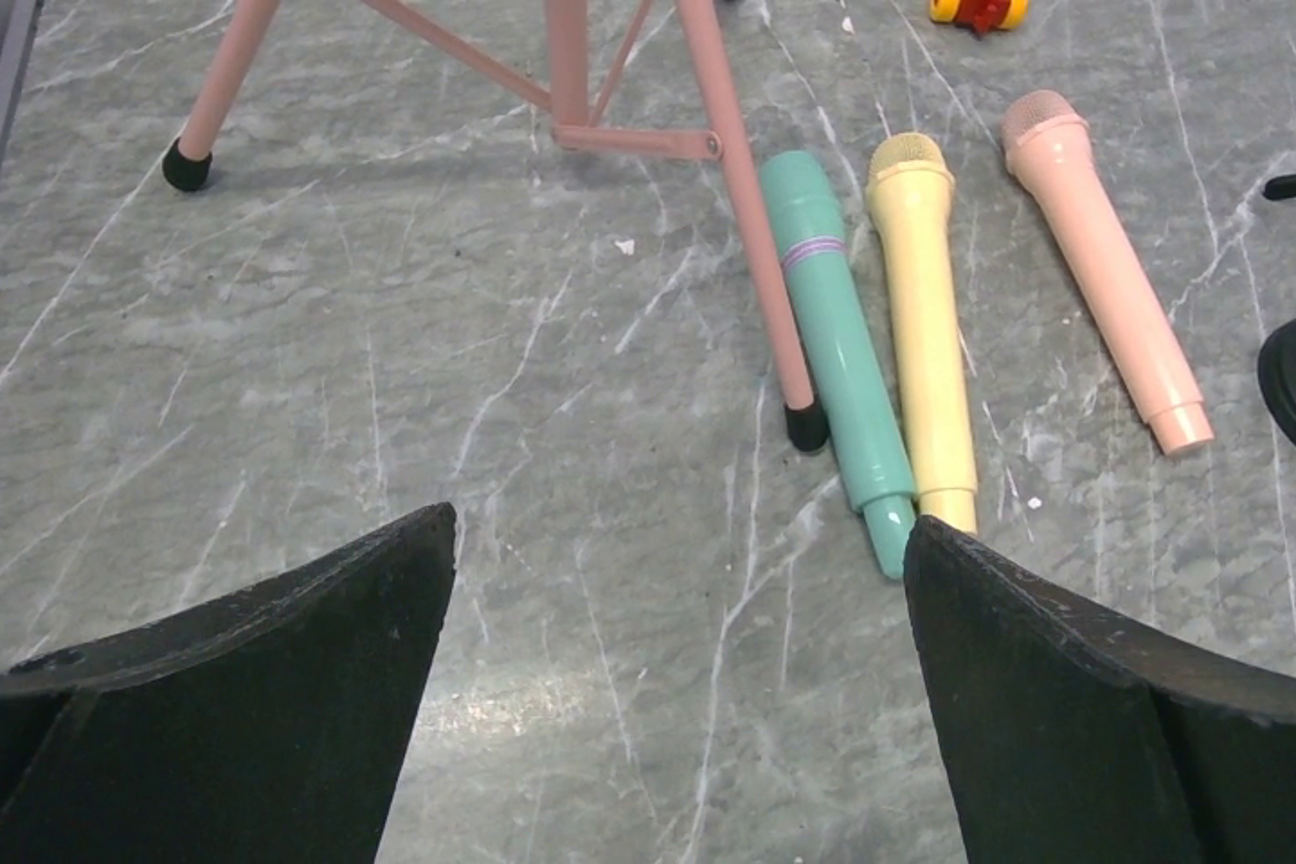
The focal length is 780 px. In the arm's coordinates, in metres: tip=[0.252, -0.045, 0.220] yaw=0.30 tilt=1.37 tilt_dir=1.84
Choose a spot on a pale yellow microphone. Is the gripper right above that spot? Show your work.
Pale yellow microphone: pixel (909, 193)
Going straight down, the gripper lands at: (632, 699)
Gap right in the image ≈ 0.136 m
Gap up in the image ≈ 0.261 m
Image right, in the arm's axes = (cos(yaw), sin(yaw)) = (cos(0.30), sin(0.30)) = (0.955, 0.296)
Image up, in the arm's axes = (-sin(yaw), cos(yaw)) = (-0.296, 0.955)
Move = gap right * image right + gap up * image up = 0.136 * (0.955, 0.296) + 0.261 * (-0.296, 0.955) = (0.053, 0.290) m
Goal = tip + move = (0.252, -0.045) + (0.053, 0.290) = (0.305, 0.245) m
Distance to move = sqrt(0.053^2 + 0.290^2) = 0.295 m
Lined up (within 0.02 m)? 0.295 >= 0.02, so no
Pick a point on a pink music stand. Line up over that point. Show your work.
Pink music stand: pixel (719, 143)
Going straight down, the gripper lands at: (632, 699)
Gap right in the image ≈ 0.019 m
Gap up in the image ≈ 0.189 m
Image right, in the arm's axes = (cos(yaw), sin(yaw)) = (cos(0.30), sin(0.30)) = (0.955, 0.296)
Image up, in the arm's axes = (-sin(yaw), cos(yaw)) = (-0.296, 0.955)
Move = gap right * image right + gap up * image up = 0.019 * (0.955, 0.296) + 0.189 * (-0.296, 0.955) = (-0.038, 0.186) m
Goal = tip + move = (0.252, -0.045) + (-0.038, 0.186) = (0.214, 0.141) m
Distance to move = sqrt((-0.038)^2 + 0.186^2) = 0.190 m
Already lined up (within 0.02 m)? 0.190 >= 0.02, so no
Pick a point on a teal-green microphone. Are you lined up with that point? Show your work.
Teal-green microphone: pixel (798, 193)
Going straight down, the gripper lands at: (632, 699)
Gap right in the image ≈ 0.073 m
Gap up in the image ≈ 0.253 m
Image right, in the arm's axes = (cos(yaw), sin(yaw)) = (cos(0.30), sin(0.30)) = (0.955, 0.296)
Image up, in the arm's axes = (-sin(yaw), cos(yaw)) = (-0.296, 0.955)
Move = gap right * image right + gap up * image up = 0.073 * (0.955, 0.296) + 0.253 * (-0.296, 0.955) = (-0.005, 0.263) m
Goal = tip + move = (0.252, -0.045) + (-0.005, 0.263) = (0.247, 0.218) m
Distance to move = sqrt((-0.005)^2 + 0.263^2) = 0.263 m
Lined up (within 0.02 m)? 0.263 >= 0.02, so no
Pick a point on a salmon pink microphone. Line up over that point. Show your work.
Salmon pink microphone: pixel (1046, 144)
Going straight down, the gripper lands at: (632, 699)
Gap right in the image ≈ 0.226 m
Gap up in the image ≈ 0.312 m
Image right, in the arm's axes = (cos(yaw), sin(yaw)) = (cos(0.30), sin(0.30)) = (0.955, 0.296)
Image up, in the arm's axes = (-sin(yaw), cos(yaw)) = (-0.296, 0.955)
Move = gap right * image right + gap up * image up = 0.226 * (0.955, 0.296) + 0.312 * (-0.296, 0.955) = (0.123, 0.365) m
Goal = tip + move = (0.252, -0.045) + (0.123, 0.365) = (0.375, 0.320) m
Distance to move = sqrt(0.123^2 + 0.365^2) = 0.385 m
Already lined up (within 0.02 m)? 0.385 >= 0.02, so no
